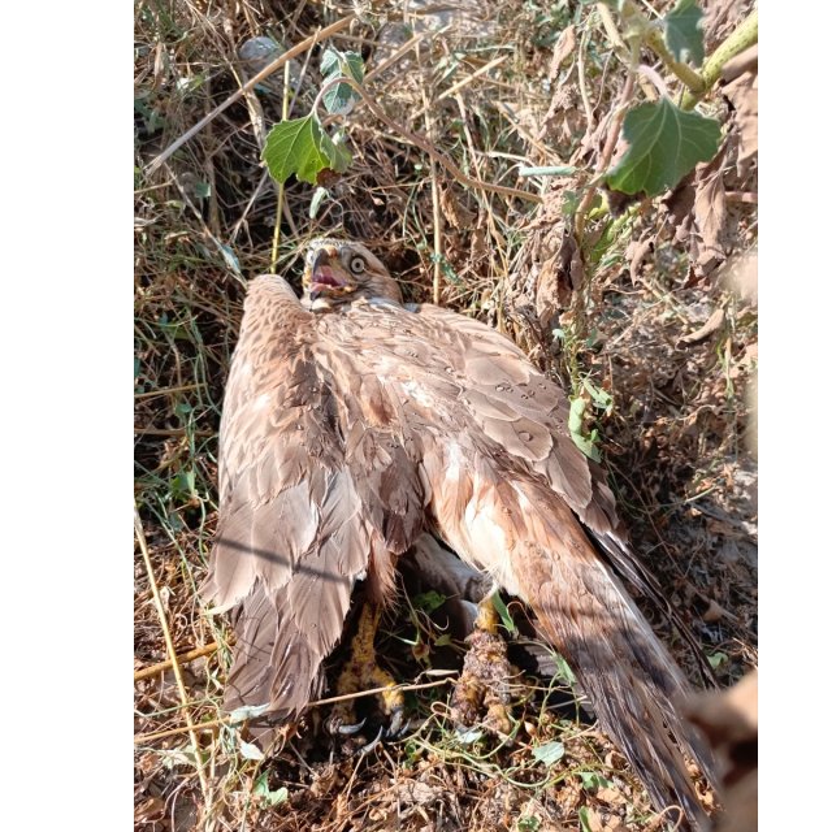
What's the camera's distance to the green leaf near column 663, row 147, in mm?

660

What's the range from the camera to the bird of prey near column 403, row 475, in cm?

78.9

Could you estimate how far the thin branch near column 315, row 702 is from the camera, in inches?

29.1

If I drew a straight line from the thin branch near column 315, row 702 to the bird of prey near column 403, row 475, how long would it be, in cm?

16.6

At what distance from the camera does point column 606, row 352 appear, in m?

0.833

